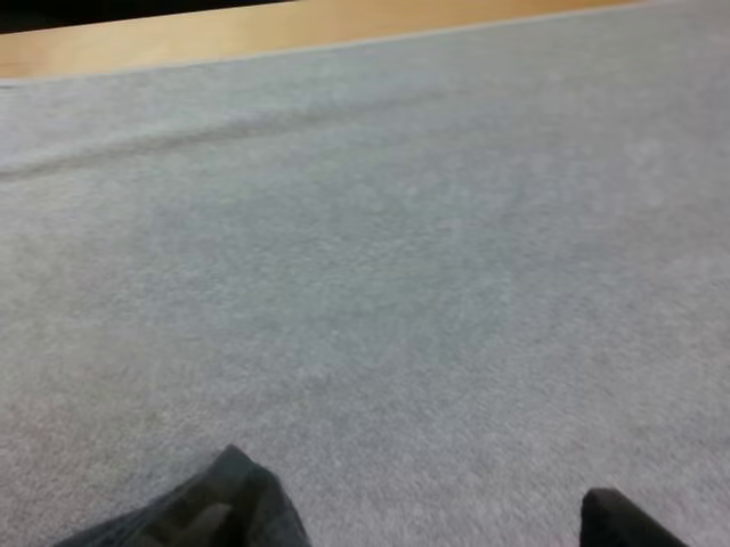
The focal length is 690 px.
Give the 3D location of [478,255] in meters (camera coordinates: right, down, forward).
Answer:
(0.054, -0.017, 0.384)

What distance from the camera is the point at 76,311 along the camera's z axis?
36.9cm

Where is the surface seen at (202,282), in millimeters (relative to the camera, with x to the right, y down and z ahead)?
(-96, -2, 376)

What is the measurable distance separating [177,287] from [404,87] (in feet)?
0.596

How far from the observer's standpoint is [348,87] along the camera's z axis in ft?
1.395

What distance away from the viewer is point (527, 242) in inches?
15.27

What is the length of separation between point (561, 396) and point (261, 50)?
10.76 inches

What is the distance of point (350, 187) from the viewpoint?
400 millimetres

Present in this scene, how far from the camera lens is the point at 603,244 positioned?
38.7 centimetres

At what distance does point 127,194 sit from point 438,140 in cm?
18.2

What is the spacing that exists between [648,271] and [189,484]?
0.863 ft

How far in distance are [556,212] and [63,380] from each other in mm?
278

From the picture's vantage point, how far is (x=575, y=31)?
0.446 metres

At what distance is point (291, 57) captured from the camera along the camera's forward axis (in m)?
0.432

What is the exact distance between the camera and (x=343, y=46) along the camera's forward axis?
1.433 ft

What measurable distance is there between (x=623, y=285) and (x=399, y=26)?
0.702 feet

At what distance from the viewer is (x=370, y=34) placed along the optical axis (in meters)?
0.441

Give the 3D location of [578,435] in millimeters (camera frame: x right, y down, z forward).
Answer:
(98, 74, 346)
